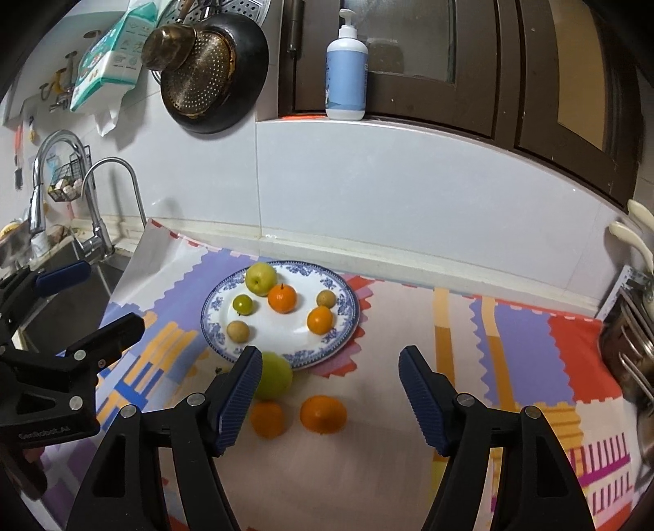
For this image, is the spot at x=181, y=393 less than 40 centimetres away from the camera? Yes.
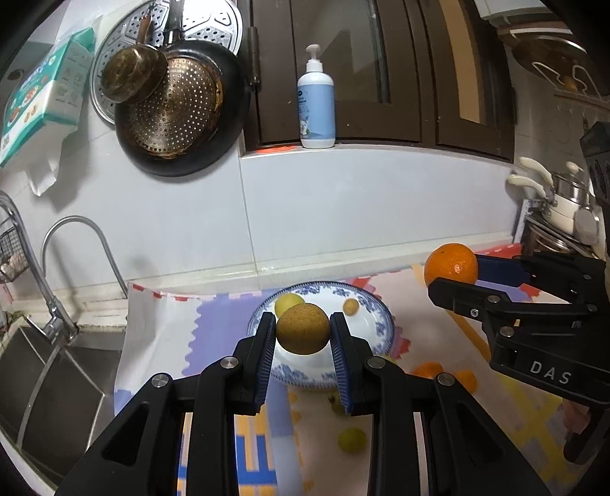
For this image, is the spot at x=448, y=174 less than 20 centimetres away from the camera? No.
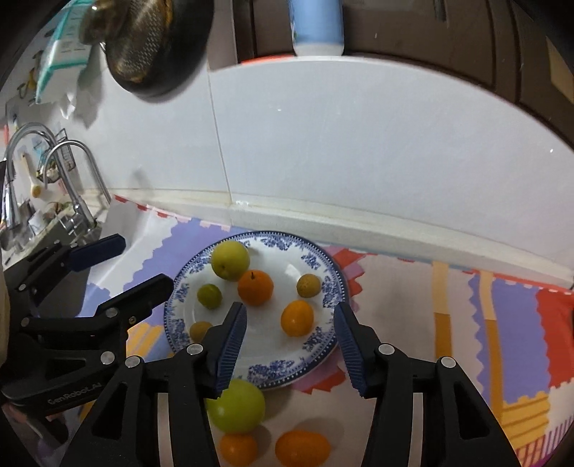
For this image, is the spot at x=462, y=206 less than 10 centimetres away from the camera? No.
